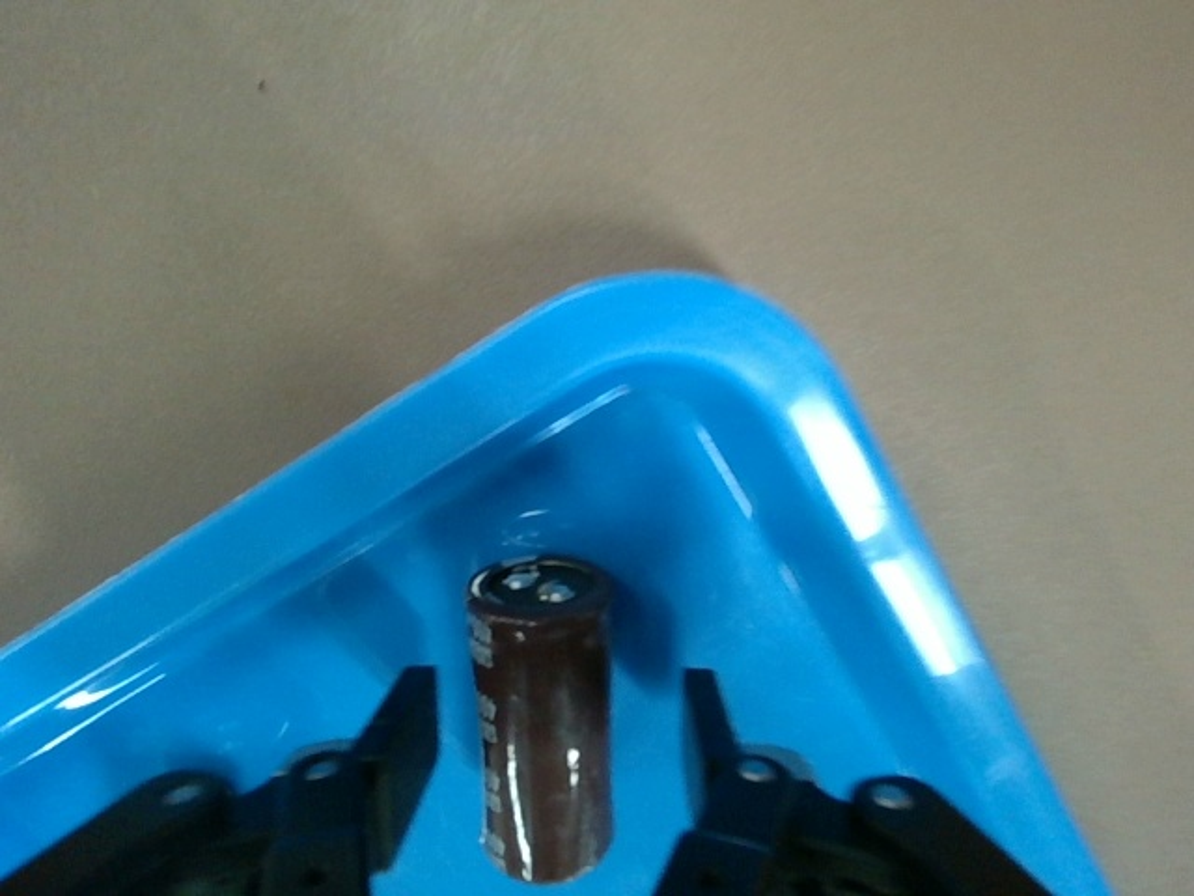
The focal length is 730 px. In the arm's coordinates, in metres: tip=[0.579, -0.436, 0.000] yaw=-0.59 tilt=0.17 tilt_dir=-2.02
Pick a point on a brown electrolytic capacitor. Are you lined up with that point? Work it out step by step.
Brown electrolytic capacitor: pixel (540, 721)
Going straight down, the gripper lands at: (557, 729)
Offset right in the picture ≈ -0.001 m
Offset up in the picture ≈ 0.020 m
Picture right, in the arm's axes = (cos(yaw), sin(yaw)) = (cos(-0.59), sin(-0.59)) = (0.831, -0.556)
Picture up, in the arm's axes = (-sin(yaw), cos(yaw)) = (0.556, 0.831)
Move = offset right × picture right + offset up × picture up = -0.001 × (0.831, -0.556) + 0.020 × (0.556, 0.831) = (0.010, 0.017) m
New position = tip + move = (0.579, -0.436) + (0.010, 0.017) = (0.589, -0.419) m
Distance to move = √(0.010² + 0.017²) = 0.01972 m
Lined up (within 0.02 m)? 0.01972 < 0.02, so yes
